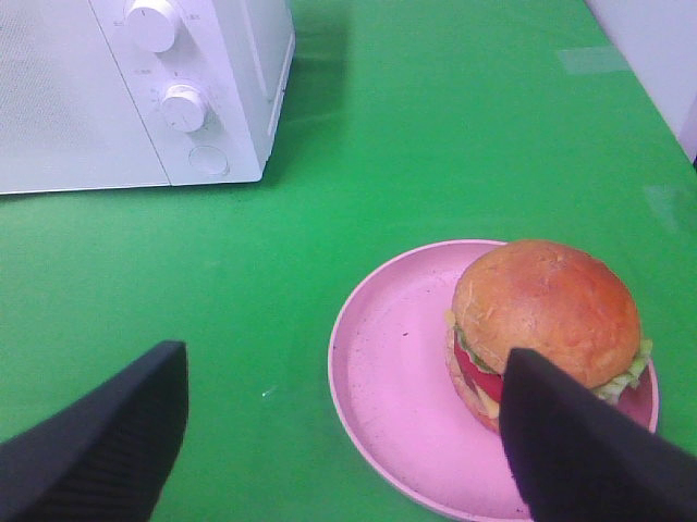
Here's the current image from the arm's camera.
**Question:** Judge whether the burger at pixel x=545, y=315 lies more than 0.13 m away from the camera.
**Answer:** yes

**Question:** distance from camera to the spot at x=100, y=102?
**Answer:** about 0.471 m

**Question:** Camera-wise, the spot at x=501, y=95 or the spot at x=430, y=188, which is closer?
**Answer:** the spot at x=430, y=188

